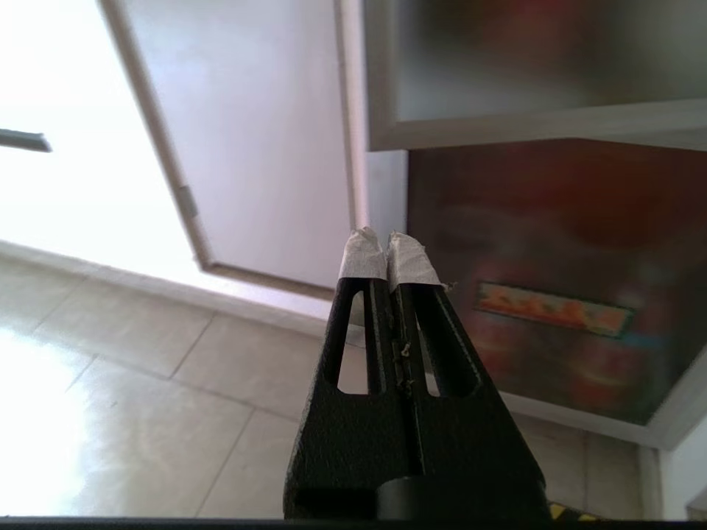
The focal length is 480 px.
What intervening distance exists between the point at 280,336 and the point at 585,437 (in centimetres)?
93.3

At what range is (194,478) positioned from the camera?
1.266 meters

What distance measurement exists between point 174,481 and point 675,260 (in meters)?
1.246

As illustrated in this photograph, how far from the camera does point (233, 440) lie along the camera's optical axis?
1335mm

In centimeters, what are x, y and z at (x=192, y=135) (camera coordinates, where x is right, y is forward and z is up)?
(-41.1, 122.3, 33.1)

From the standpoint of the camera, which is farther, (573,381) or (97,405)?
(97,405)

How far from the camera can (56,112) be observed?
1.291 meters

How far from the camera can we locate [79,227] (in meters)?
1.650

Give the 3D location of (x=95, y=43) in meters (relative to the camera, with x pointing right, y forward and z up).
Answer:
(-0.592, 1.089, 0.507)

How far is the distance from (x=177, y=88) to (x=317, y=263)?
583 mm

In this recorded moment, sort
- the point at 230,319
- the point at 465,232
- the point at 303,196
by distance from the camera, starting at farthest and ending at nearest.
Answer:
the point at 230,319
the point at 303,196
the point at 465,232

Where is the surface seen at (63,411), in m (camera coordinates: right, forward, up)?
(-0.879, 1.432, -0.446)

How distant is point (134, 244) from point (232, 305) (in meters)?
0.387

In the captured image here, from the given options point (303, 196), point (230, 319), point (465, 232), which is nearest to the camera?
point (465, 232)

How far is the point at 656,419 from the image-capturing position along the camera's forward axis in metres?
1.023

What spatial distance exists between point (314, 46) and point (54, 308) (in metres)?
1.413

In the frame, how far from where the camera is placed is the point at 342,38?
36.40 inches

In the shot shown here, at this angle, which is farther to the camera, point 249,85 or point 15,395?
point 15,395

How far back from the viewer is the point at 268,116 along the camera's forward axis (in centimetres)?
110.3

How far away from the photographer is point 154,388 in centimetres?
147.0

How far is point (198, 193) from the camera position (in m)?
1.366

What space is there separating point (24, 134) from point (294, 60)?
1063mm

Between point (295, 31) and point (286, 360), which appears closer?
point (295, 31)
